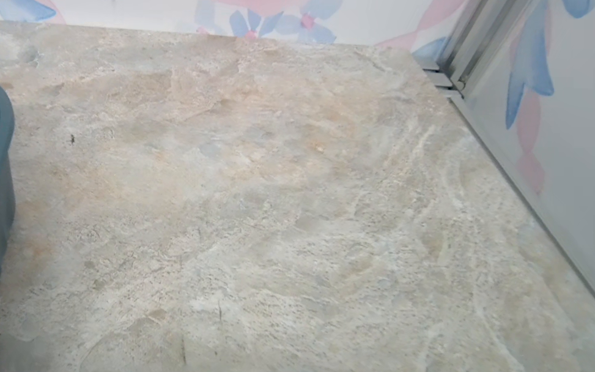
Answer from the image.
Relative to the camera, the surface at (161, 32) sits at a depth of thirty-eight centimetres.
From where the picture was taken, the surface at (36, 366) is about fifteen centimetres away.
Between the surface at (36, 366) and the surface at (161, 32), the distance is thirty-one centimetres.
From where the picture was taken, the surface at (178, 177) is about twenty-six centimetres away.
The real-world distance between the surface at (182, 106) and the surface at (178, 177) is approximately eight centimetres.
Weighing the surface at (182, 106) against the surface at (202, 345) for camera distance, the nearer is the surface at (202, 345).
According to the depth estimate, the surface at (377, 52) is forty-five centimetres from the camera.
